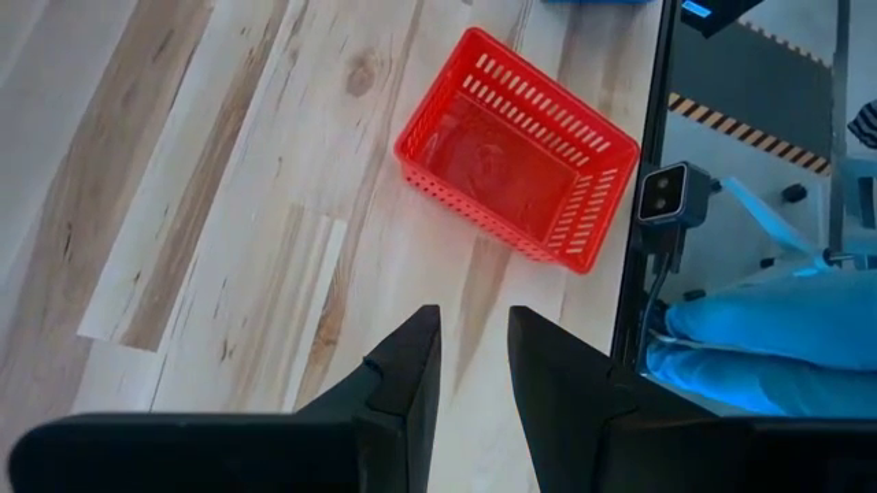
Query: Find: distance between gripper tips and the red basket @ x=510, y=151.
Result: 272 millimeters
